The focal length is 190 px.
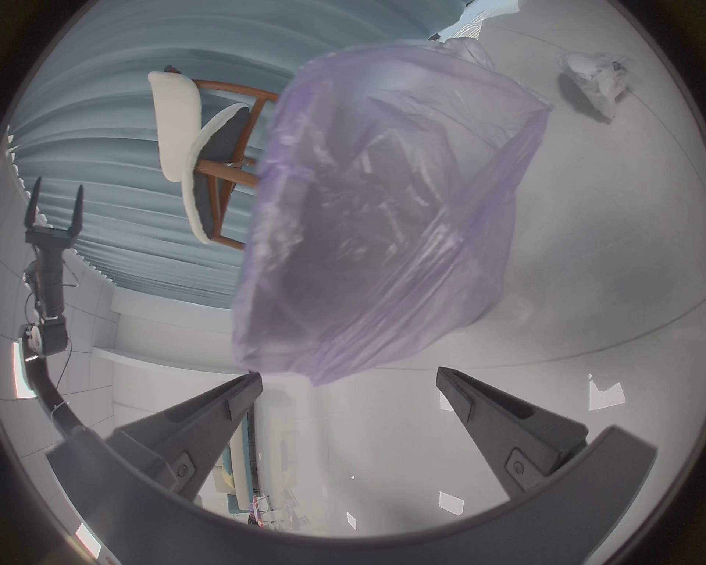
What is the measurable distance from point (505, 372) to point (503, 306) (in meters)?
0.076

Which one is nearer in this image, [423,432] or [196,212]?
[423,432]

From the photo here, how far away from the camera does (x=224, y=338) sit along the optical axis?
9.457ft

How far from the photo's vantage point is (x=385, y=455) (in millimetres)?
274

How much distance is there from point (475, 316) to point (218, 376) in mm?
3493

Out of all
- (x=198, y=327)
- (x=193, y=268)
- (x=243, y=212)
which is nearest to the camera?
(x=243, y=212)

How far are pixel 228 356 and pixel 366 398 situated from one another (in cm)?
337.8

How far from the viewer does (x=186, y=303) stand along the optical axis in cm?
262.0

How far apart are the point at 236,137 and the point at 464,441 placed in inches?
31.67

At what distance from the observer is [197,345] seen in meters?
2.593

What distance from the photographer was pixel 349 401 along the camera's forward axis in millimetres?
411

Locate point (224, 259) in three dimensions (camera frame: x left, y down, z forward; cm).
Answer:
(109.3, -19.7, 143.6)

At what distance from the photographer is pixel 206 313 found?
109.59 inches

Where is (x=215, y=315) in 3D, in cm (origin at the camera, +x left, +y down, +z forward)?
(237.7, 57.6, 286.0)

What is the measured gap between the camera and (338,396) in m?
0.455

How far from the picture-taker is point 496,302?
19.1cm

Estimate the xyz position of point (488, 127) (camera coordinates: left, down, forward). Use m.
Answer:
(-0.215, -0.244, 0.208)

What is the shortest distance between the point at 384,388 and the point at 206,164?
0.551 m

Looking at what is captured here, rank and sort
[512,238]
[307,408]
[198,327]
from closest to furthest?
1. [512,238]
2. [307,408]
3. [198,327]

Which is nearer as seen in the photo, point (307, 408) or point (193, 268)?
point (307, 408)

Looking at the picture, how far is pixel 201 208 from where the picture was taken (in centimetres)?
37.7

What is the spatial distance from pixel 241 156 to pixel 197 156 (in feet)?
0.851

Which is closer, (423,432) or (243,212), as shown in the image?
(423,432)
